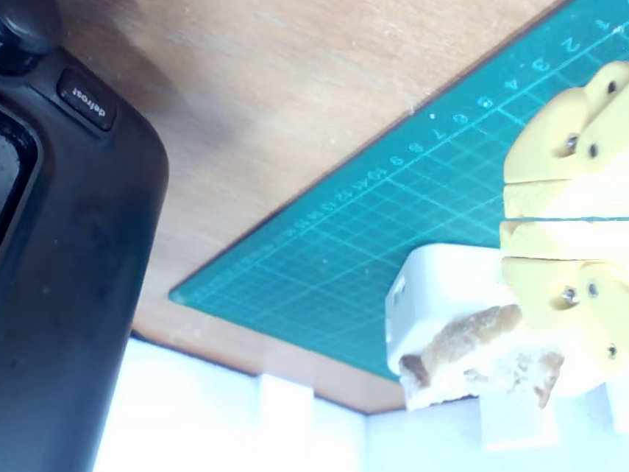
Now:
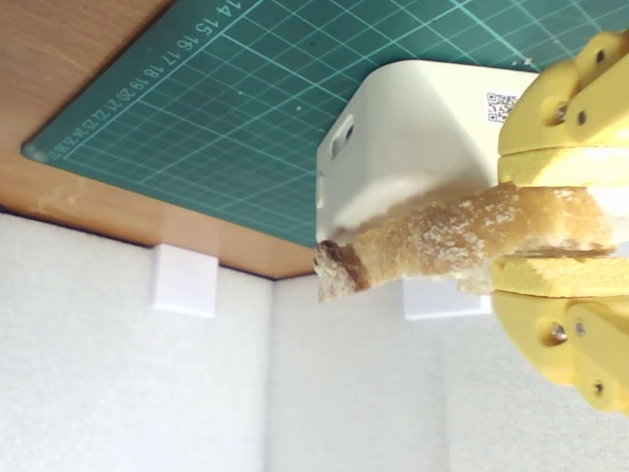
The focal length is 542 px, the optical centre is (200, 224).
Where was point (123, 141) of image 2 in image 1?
[241, 290]
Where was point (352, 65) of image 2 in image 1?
[399, 246]
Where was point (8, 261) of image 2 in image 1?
[145, 380]
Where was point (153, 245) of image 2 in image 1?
[257, 374]
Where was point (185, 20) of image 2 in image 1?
[287, 221]
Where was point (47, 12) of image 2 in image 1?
[204, 216]
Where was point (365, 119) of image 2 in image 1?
[412, 280]
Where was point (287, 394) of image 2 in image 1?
out of view
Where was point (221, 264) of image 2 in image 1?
[316, 395]
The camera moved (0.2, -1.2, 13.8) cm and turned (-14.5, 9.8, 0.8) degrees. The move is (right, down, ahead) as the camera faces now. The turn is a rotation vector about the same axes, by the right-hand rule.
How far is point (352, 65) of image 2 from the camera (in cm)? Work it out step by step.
In image 1: (399, 246)
Lens distortion: small
Without the rotation = (399, 246) rotated by (14.5, -9.8, -0.8) degrees = (301, 107)
Disparity in x = 301 − 352 = -51 px
Pixels from centre = 301 − 200 = 101 px
Depth = (focal length × move right − pixels from centre × move ahead) / disparity = (542 × 0.2 − 101 × 13.8) / (-51) = (108.4 − 1393.8) / (-51) = -1285.4 / (-51) = 25.2 cm
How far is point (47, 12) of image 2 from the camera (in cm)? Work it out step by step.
In image 1: (204, 216)
Lens distortion: small
Without the rotation = (204, 216) rotated by (14.5, -9.8, -0.8) degrees = (107, 74)
Disparity in y = 74 − 12 = 62 px
Pixels from centre = 74 − 224 = -150 px
Depth = (focal length × move down − pixels from centre × move ahead) / disparity = (542 × (-1.2) − (-150) × 13.8) / 62 = (-650.4 − (-2070)) / 62 = 1419.6 / 62 = 22.9 cm
